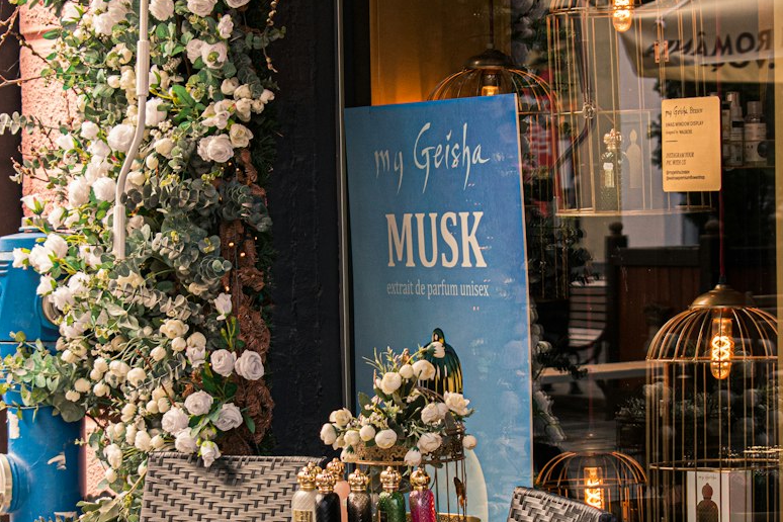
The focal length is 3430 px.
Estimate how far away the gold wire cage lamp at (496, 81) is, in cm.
854.1
